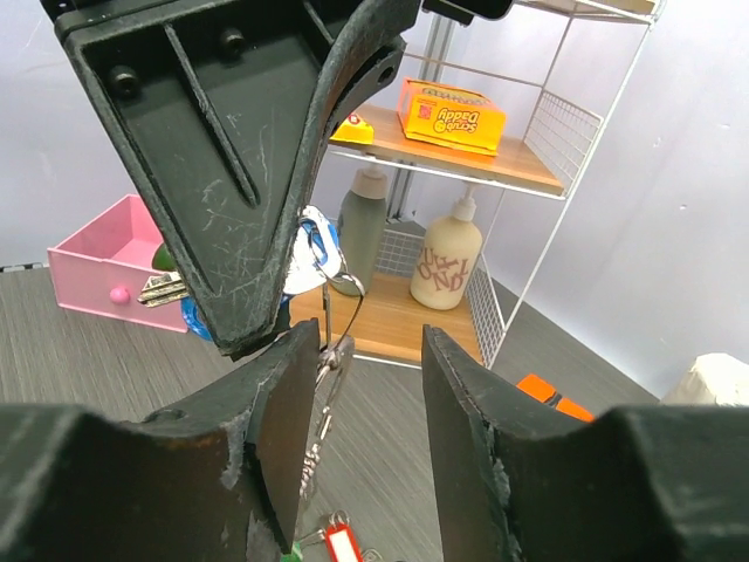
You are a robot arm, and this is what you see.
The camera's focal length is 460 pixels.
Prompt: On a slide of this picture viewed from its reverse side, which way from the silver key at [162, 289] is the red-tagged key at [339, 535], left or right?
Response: left

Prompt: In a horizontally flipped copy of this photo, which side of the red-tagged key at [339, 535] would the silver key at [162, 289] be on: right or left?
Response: right

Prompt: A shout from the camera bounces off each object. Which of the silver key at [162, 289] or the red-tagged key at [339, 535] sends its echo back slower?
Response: the red-tagged key

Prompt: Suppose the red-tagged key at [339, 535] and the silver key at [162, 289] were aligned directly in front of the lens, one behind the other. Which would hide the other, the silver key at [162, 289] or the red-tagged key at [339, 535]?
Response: the silver key

